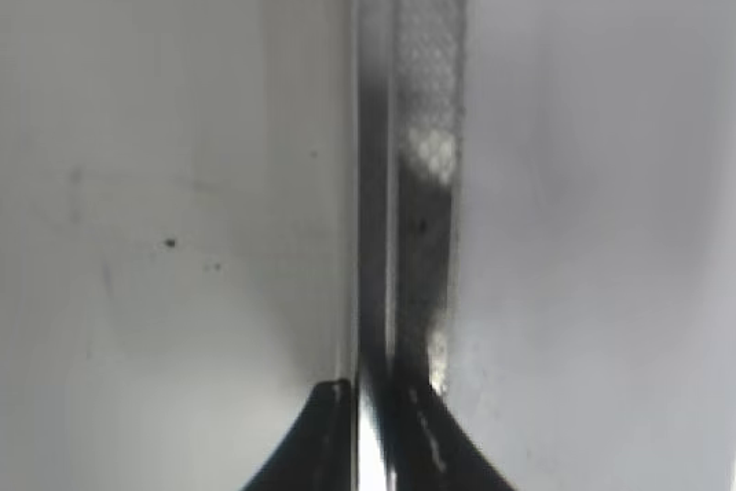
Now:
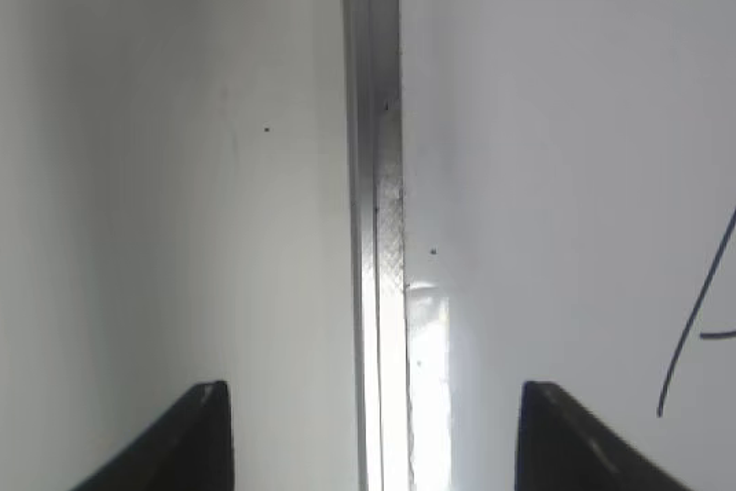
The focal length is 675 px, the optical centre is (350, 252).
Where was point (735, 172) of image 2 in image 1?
out of view
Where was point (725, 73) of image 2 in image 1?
out of view
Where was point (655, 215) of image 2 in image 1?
out of view
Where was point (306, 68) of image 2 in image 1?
[270, 108]
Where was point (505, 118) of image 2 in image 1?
[687, 217]
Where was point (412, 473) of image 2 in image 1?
out of view
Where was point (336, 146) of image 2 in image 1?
[334, 267]
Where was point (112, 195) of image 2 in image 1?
out of view
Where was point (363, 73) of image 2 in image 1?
[397, 123]
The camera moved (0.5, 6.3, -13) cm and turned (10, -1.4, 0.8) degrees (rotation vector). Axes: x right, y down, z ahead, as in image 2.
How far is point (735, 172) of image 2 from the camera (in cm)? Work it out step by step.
Match in image 1: out of view, so can't triangulate
Depth ~ 25.4 cm
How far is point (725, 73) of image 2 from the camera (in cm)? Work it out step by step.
Match in image 1: out of view, so can't triangulate
Depth ~ 24.8 cm
